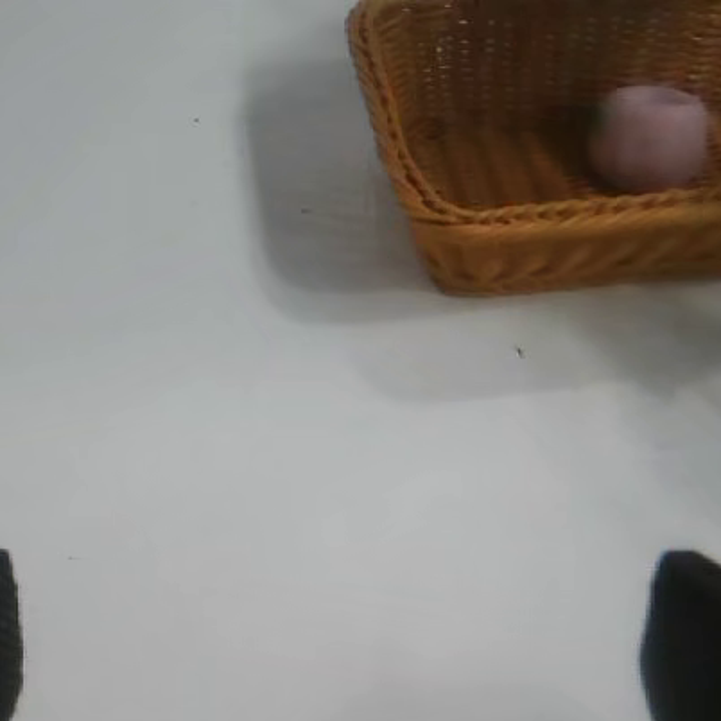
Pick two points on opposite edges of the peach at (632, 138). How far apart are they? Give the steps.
Actual span ~ 5.5 cm
Edges: (590, 138), (707, 138)
Span in the image = 707 - 590 = 117 px
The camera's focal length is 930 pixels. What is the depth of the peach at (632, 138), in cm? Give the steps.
Distance from the camera = focal length * actual span / span in the image = 930 * 5.5 / 117 = 43.7 cm
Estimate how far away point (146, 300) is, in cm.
43.5
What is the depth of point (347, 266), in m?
0.450
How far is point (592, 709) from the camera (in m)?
0.326
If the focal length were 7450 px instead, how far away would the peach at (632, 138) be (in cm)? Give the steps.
Distance from the camera = focal length * actual span / span in the image = 7450 * 5.5 / 117 = 350.2 cm
